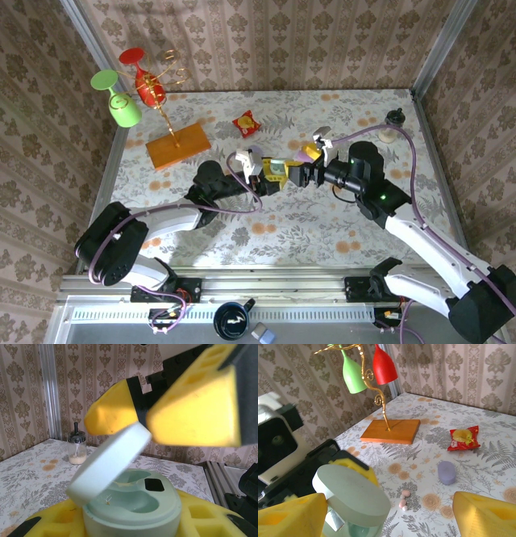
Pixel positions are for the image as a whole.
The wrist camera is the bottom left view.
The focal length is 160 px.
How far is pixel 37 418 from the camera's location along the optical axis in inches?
27.26

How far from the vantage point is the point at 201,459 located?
66.9 cm

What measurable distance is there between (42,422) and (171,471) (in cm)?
61.1

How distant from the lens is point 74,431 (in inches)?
21.78

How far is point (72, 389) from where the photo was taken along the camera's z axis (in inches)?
27.74

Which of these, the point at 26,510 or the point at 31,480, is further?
the point at 31,480

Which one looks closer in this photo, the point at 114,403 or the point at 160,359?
the point at 114,403

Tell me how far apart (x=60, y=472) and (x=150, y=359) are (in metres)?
0.517

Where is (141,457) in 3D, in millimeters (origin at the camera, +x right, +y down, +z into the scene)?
(49, 70, 653)

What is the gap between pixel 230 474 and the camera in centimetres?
57.3

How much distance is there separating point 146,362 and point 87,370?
0.825 feet

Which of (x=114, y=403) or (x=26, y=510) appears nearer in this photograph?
(x=114, y=403)

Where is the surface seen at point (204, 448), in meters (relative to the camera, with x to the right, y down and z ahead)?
(0.309, 0.033, 0.651)

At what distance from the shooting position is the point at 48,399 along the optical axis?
717 millimetres

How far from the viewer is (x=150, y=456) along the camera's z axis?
2.378ft

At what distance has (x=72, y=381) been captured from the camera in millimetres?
691

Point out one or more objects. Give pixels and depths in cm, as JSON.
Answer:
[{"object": "small jar", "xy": [76, 448], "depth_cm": 54.4}, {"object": "mint-green charging case", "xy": [139, 504], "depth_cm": 5.9}]

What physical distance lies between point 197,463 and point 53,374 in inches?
29.37
